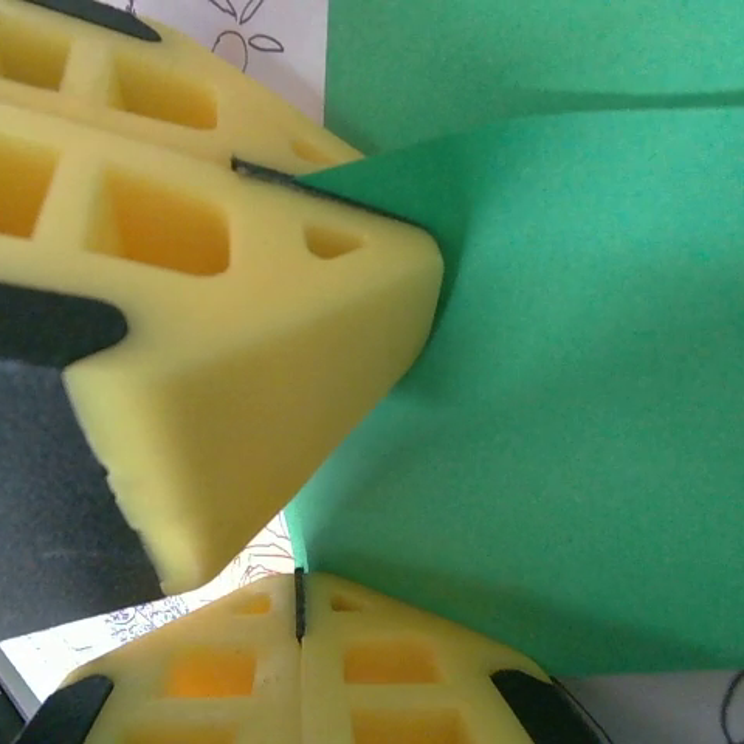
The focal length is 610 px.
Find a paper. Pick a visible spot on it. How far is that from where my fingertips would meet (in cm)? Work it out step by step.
Where the fingertips would meet: pixel (300, 602), depth ≈ 9.3 cm
Paper: pixel (568, 388), depth ≈ 5.5 cm
Forward = object depth − fingertip depth = 5.5 − 9.3 = -3.8 cm
Right of the fingertips ≈ 2.4 cm
Down from the fingertips ≈ -3.4 cm
Total distance = √(forward² + right² + down²) = √((-3.8)² + 2.4² + (-3.4)²) = 5.6 cm
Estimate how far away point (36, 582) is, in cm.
5.2
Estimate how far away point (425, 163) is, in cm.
5.6
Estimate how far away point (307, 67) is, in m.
0.074
